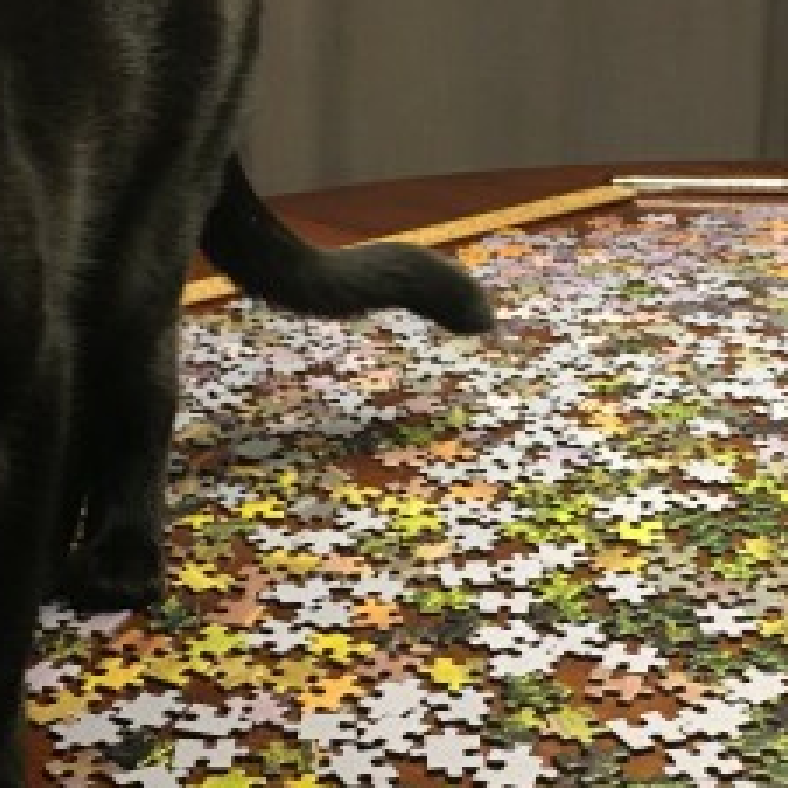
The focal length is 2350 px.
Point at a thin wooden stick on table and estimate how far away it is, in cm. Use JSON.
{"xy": [453, 229], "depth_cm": 134.5}
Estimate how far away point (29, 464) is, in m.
0.845
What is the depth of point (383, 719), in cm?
84.3
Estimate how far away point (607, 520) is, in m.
0.972
